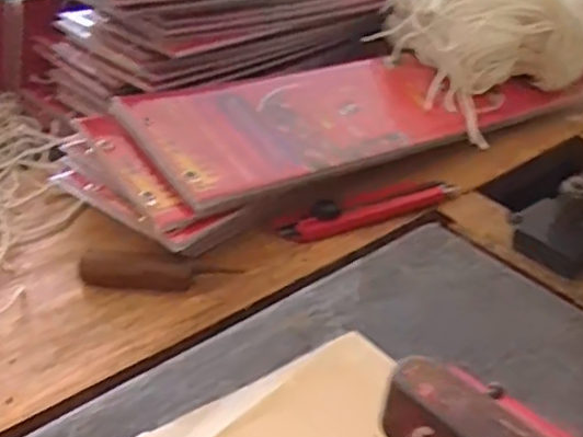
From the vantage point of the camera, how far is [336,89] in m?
0.575

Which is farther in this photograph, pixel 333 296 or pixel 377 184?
pixel 377 184

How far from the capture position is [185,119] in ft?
1.611

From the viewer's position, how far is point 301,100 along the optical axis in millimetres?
546

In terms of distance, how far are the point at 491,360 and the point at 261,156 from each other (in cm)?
19.2

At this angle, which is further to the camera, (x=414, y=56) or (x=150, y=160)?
(x=414, y=56)

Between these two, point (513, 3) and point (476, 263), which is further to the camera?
point (513, 3)

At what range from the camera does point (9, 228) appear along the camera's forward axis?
47.0 centimetres

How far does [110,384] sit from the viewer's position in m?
0.372

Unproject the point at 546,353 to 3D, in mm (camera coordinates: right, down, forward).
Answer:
(144, 76, 408)

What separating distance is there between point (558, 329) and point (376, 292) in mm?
109

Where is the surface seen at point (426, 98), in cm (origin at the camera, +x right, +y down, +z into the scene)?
(11.1, -9.9, 59.0)

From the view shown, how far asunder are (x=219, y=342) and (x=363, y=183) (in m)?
0.165

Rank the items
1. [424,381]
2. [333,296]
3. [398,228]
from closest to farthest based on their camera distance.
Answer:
1. [424,381]
2. [333,296]
3. [398,228]

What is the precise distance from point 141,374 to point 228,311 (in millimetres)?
67

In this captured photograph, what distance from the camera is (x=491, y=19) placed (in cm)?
58.5

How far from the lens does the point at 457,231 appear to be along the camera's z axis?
50.9cm

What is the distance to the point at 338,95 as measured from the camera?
1.864ft

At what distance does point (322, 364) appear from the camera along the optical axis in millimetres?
385

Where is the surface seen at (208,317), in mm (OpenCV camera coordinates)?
(-47, 56, 420)

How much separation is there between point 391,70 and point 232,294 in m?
0.276

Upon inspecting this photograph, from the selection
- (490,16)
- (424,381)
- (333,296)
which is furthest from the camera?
(490,16)

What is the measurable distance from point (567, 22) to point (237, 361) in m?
0.426
